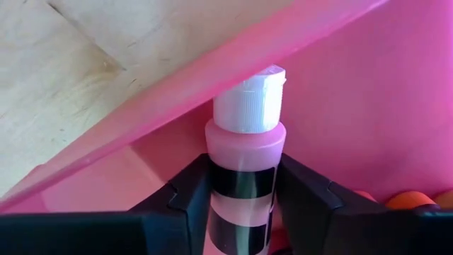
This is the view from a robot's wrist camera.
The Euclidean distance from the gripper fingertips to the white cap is 40 mm.
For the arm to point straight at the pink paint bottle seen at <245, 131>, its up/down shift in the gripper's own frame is 25 mm up.
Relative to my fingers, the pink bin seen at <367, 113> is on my right.
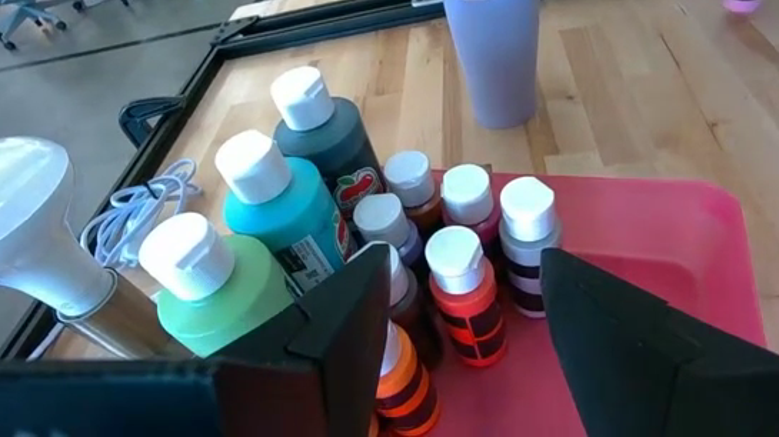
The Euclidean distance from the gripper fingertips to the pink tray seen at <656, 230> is 223 mm.
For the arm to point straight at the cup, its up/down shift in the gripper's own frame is 53 mm up.
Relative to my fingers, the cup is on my right.
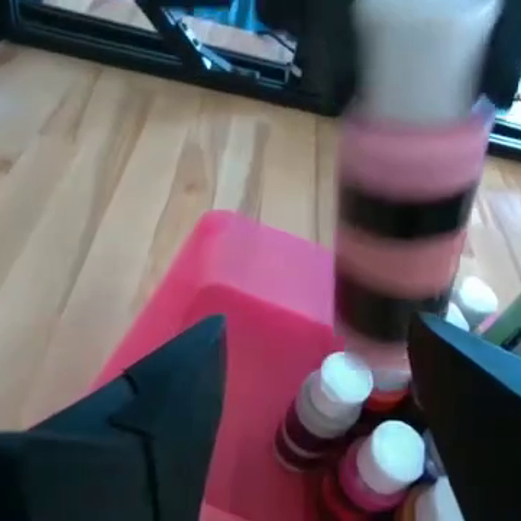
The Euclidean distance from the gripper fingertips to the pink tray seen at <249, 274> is 260 mm.
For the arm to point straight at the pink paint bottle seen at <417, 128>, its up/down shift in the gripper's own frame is 47 mm up.
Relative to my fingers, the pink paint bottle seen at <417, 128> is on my right.
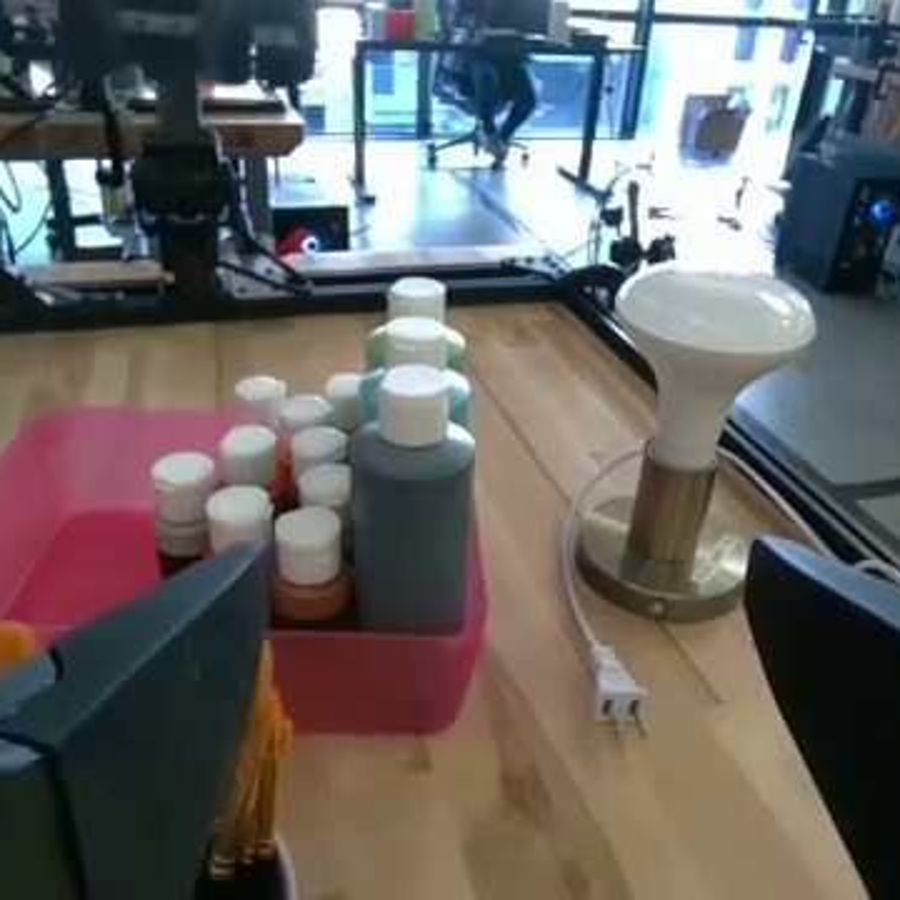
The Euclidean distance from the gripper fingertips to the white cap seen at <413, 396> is 193 mm.
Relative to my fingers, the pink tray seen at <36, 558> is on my left.
